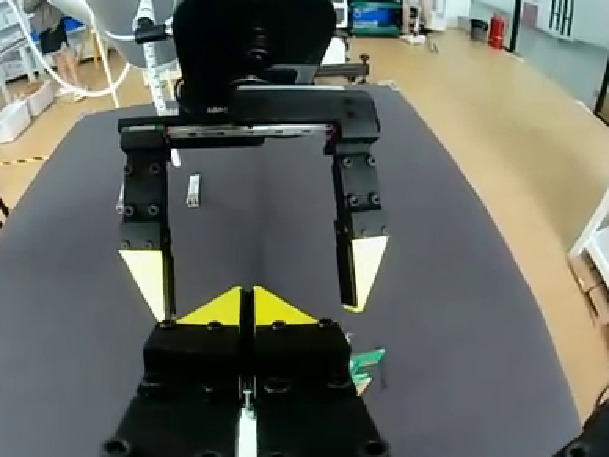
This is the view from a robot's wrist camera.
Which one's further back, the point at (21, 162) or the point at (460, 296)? the point at (21, 162)
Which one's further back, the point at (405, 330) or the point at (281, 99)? the point at (405, 330)
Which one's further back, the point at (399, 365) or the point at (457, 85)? the point at (457, 85)
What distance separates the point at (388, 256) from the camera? 33.6 cm
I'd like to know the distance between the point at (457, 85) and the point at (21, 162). 349.2 cm
